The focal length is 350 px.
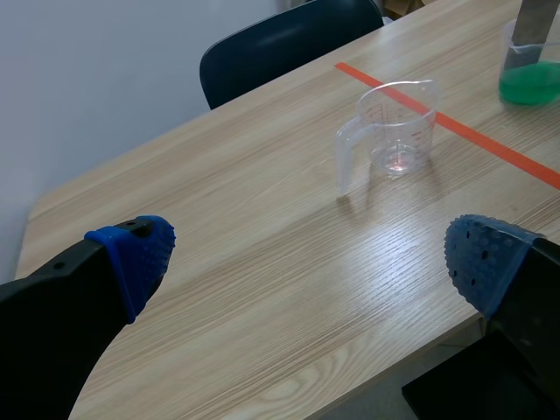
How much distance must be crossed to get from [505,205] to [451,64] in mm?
327

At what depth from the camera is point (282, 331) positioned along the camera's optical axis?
0.332 metres

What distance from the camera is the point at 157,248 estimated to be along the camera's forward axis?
3.88 inches

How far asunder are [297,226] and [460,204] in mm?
185

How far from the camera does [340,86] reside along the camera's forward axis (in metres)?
0.621

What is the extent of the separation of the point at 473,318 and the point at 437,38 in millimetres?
566

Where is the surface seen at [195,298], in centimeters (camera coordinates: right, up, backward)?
(-9.9, -9.3, -38.9)

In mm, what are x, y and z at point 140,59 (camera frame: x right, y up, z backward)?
(-385, 428, -922)

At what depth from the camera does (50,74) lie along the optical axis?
0.692m

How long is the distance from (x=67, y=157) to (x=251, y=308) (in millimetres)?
600

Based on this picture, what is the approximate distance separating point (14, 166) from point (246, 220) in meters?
0.486

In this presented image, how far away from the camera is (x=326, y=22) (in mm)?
769

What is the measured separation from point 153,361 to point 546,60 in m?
0.554

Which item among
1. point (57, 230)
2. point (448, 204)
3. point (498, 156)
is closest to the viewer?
point (448, 204)

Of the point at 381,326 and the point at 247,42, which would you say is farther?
the point at 247,42

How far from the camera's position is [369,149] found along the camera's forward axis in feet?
1.373

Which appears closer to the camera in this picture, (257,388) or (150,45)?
(257,388)

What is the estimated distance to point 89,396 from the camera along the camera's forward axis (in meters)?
0.341

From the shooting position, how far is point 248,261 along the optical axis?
0.404 meters

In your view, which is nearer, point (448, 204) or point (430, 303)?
point (430, 303)

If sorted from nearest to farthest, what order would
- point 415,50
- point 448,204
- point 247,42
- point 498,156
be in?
point 448,204, point 498,156, point 415,50, point 247,42

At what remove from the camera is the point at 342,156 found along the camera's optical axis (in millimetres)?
398

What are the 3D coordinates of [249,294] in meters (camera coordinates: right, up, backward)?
(-0.036, -0.084, -0.372)
